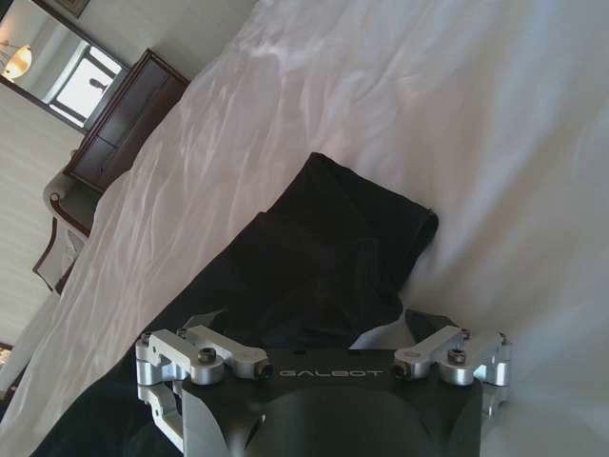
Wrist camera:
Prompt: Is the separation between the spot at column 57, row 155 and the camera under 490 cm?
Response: yes

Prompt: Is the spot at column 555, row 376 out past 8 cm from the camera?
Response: yes

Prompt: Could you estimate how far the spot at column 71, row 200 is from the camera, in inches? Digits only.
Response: 113.4

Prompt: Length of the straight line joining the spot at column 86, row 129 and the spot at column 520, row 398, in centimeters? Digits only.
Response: 366.4

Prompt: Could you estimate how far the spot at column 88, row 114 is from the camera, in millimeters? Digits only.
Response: 3133

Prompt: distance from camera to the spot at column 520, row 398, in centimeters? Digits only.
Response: 15.2

